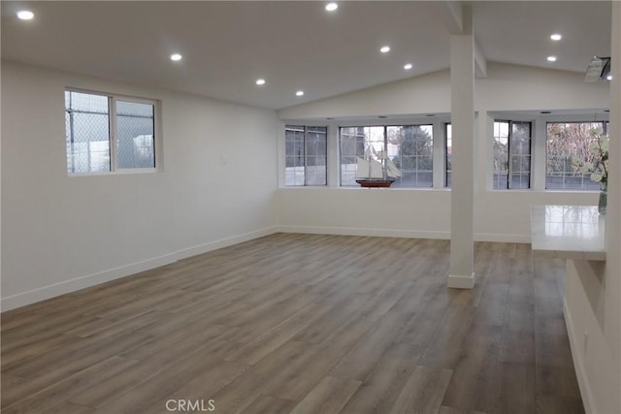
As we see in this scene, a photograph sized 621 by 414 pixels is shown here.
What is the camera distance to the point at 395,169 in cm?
988

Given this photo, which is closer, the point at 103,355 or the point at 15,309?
the point at 103,355

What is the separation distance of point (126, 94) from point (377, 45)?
3020mm

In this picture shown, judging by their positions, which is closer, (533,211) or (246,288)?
(533,211)

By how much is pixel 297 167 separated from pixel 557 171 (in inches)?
184

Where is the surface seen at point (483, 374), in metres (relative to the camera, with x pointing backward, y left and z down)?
(-3.29, -1.08, 1.05)

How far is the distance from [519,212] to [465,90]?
350 cm

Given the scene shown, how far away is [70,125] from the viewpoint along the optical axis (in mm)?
5578

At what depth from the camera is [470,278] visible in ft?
17.8

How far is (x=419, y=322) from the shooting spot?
435cm

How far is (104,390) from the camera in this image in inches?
123

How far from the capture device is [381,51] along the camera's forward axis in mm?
6578

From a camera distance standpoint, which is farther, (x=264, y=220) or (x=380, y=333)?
(x=264, y=220)

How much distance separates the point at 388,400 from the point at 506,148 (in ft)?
23.6

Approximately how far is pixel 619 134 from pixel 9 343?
13.6 ft

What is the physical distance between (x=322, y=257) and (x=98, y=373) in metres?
4.16

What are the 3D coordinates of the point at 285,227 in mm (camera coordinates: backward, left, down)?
(-9773, 458, 377)

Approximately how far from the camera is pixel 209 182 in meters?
7.79

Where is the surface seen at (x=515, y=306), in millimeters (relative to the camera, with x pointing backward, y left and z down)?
(-4758, -1849, 900)

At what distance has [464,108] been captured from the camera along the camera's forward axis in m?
5.41

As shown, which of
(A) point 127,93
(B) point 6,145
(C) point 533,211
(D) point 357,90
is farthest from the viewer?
(D) point 357,90

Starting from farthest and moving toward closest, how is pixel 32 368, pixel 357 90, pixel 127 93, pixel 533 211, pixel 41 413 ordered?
pixel 357 90, pixel 127 93, pixel 533 211, pixel 32 368, pixel 41 413

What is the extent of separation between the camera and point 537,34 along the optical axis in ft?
19.7
